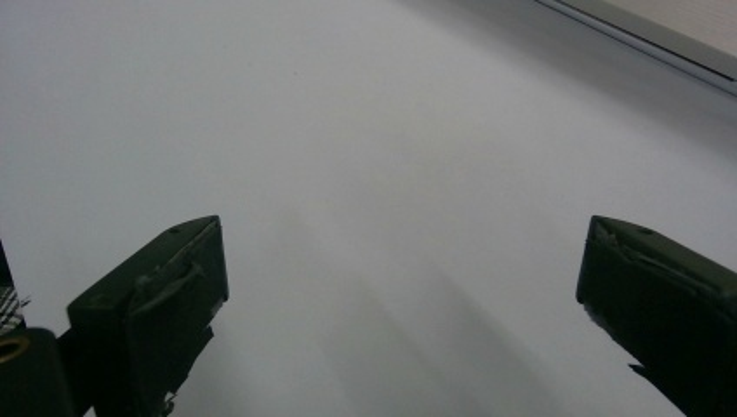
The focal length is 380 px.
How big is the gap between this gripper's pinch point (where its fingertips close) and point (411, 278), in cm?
3.5

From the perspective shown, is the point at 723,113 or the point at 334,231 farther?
the point at 723,113

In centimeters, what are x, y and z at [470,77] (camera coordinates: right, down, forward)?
(5.5, -7.0, 20.2)

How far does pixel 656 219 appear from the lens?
15.3 centimetres

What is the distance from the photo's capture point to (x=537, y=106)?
188 millimetres

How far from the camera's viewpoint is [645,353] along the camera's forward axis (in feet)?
0.24

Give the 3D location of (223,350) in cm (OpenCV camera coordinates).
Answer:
(-4.9, 4.8, 12.7)

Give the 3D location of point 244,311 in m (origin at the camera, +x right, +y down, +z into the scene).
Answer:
(-0.044, 0.037, 0.134)

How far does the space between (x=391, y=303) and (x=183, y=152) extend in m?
0.12

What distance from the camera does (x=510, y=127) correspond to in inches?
7.14

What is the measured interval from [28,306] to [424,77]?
0.20 meters

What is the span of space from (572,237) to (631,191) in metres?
0.04

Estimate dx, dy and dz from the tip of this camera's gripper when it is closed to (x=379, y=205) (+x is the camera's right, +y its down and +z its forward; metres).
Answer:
(-0.004, -0.008, 0.046)

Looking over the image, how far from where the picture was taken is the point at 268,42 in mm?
220

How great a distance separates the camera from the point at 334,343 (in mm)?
128

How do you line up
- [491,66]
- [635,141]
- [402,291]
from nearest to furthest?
1. [402,291]
2. [635,141]
3. [491,66]

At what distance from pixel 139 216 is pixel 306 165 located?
2.84 inches

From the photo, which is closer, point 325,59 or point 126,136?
point 126,136

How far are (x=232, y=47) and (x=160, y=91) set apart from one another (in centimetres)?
4.8

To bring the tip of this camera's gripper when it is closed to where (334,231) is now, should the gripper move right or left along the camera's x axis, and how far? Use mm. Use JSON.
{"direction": "left", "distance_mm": 22}

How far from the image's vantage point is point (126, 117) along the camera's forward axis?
7.38 inches

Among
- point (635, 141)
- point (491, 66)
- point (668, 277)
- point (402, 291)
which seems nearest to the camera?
point (668, 277)

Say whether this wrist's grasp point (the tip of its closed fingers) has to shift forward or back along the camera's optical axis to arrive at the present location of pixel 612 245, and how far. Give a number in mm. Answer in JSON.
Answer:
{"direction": "back", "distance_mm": 34}

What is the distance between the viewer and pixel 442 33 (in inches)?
8.81

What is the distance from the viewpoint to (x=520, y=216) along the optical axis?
154 millimetres

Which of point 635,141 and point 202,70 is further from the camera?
point 202,70

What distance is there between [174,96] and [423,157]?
0.13 m
